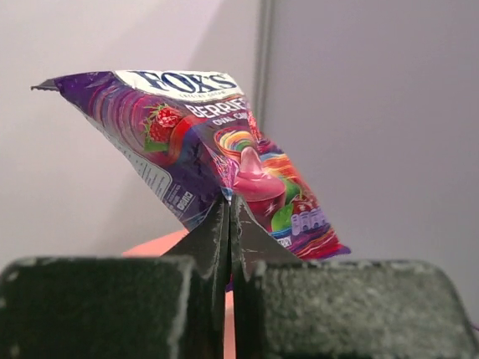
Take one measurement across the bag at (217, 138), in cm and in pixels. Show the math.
Actual span ≈ 7.3 cm
Endpoints: (161, 201), (248, 105)
Span in pixels = sqrt((248 - 161)^2 + (201 - 105)^2) = 130 px
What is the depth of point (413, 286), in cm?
3.2
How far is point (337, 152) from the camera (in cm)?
86.3
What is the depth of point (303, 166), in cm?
94.0
